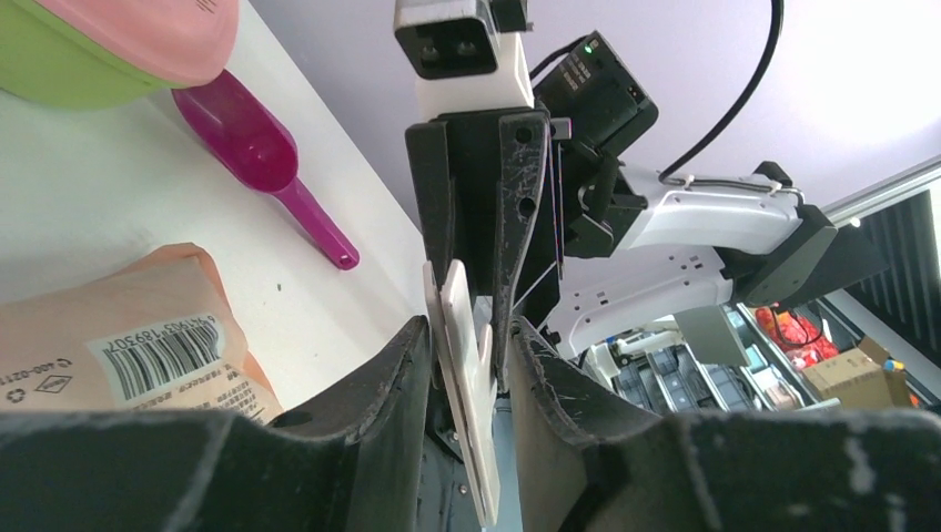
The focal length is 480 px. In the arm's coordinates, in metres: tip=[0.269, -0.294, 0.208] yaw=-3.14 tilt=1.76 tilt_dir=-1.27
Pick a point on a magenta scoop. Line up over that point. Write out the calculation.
Magenta scoop: at (243, 133)
Going straight down, the gripper lands at: (72, 529)
Error right in the picture ≈ -0.094 m (measured in the arm's xy plane; from this camera angle, the point appears right of the landing spot)
Error up in the picture ≈ 0.277 m
Picture right, in the arm's axes = (cos(yaw), sin(yaw)) = (cos(-3.14), sin(-3.14)) = (-1.000, -0.002)
Picture up, in the arm's axes = (-sin(yaw), cos(yaw)) = (0.002, -1.000)
Move = error right × picture right + error up × picture up = -0.094 × (-1.000, -0.002) + 0.277 × (0.002, -1.000) = (0.095, -0.277) m
Target = tip + move = (0.269, -0.294) + (0.095, -0.277) = (0.364, -0.571) m
Distance to move = √(0.095² + (-0.277)²) = 0.293 m
Lined up already (within 0.02 m)? 0.293 ≥ 0.02, so no
